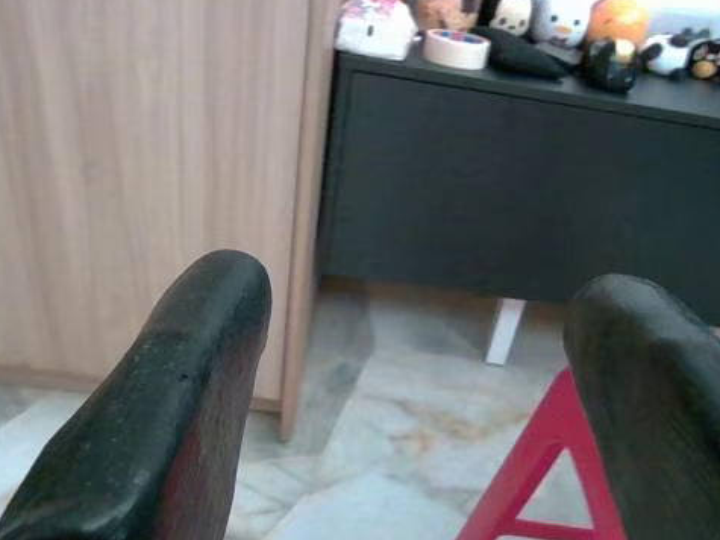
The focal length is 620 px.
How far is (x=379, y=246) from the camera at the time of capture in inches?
37.05

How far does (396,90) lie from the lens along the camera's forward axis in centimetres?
82.2

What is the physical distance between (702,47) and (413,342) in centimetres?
72.8

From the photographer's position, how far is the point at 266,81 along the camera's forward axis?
655 mm

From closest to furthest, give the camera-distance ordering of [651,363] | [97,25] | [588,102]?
1. [651,363]
2. [97,25]
3. [588,102]

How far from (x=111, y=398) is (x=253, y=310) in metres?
0.04

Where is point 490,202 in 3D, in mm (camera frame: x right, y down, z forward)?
(191, -99, 898)

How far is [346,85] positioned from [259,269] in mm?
755

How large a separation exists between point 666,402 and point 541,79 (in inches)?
33.94

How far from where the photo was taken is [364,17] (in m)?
0.79

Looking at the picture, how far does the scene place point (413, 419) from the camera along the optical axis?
1.03 meters

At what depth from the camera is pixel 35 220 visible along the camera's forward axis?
0.76 meters

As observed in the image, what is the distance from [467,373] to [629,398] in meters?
1.09

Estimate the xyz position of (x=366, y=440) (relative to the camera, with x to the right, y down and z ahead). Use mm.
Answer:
(11, 269, 978)

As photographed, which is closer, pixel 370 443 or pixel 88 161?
pixel 88 161

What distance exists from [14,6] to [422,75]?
46.6 centimetres

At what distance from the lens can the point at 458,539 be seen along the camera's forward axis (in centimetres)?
73.9

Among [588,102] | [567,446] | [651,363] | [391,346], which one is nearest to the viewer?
[651,363]

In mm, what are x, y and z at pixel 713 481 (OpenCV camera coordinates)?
(36, 22, 63)

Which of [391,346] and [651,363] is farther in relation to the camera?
[391,346]

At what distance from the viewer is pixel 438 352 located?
118.5 centimetres

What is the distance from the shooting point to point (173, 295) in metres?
0.09

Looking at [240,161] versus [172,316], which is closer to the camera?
[172,316]
